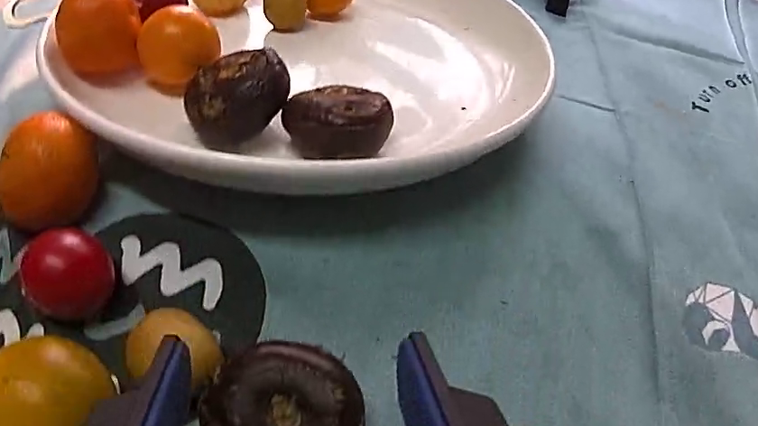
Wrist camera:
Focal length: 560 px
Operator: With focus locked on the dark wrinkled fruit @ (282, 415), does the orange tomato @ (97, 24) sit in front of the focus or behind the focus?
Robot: behind the focus
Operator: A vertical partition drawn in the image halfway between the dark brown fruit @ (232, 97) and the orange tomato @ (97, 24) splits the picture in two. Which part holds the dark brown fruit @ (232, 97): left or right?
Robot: right
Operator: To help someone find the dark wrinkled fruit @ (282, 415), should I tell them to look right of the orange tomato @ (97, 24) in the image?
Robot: yes
